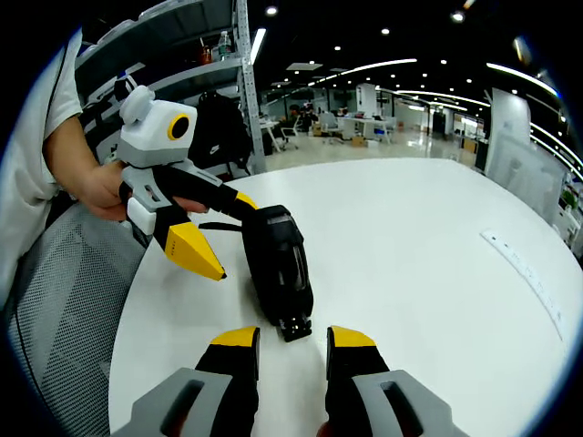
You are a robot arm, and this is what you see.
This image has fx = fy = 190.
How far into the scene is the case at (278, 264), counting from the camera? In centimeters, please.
14.6 cm
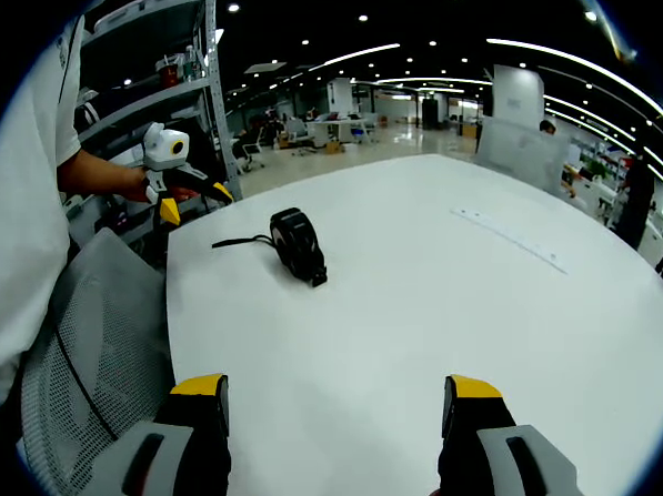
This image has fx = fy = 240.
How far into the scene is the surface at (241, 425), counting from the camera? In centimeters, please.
15.6 cm
